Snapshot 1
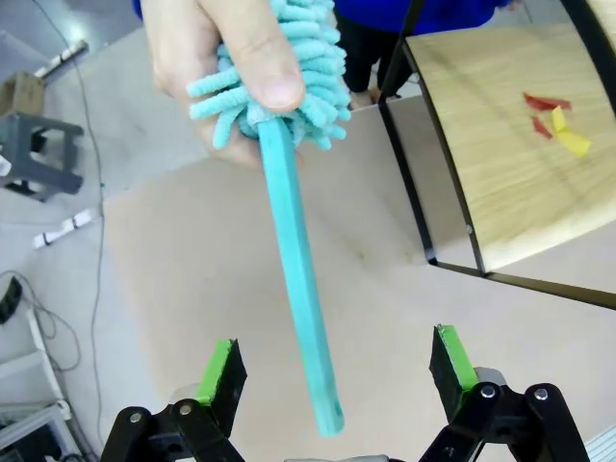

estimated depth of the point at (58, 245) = 134.4 cm
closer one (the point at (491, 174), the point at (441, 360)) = the point at (441, 360)
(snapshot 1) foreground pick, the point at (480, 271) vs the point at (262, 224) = the point at (480, 271)
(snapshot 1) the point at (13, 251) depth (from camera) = 137.5 cm
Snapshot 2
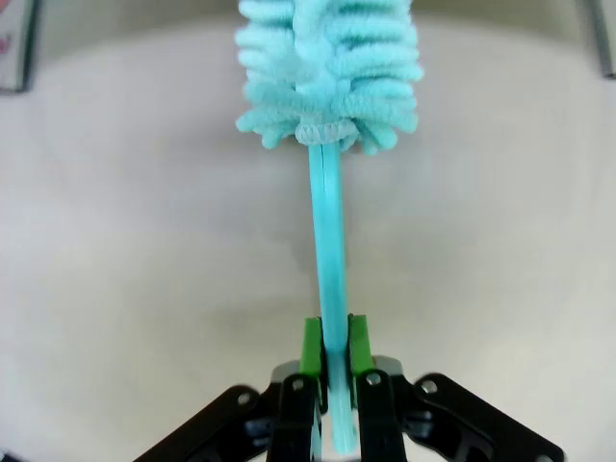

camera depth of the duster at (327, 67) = 12.8 cm
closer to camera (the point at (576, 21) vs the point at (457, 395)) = the point at (457, 395)
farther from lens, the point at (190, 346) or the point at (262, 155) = the point at (190, 346)
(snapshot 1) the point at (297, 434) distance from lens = 41.1 cm
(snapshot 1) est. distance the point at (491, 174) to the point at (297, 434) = 38.5 cm
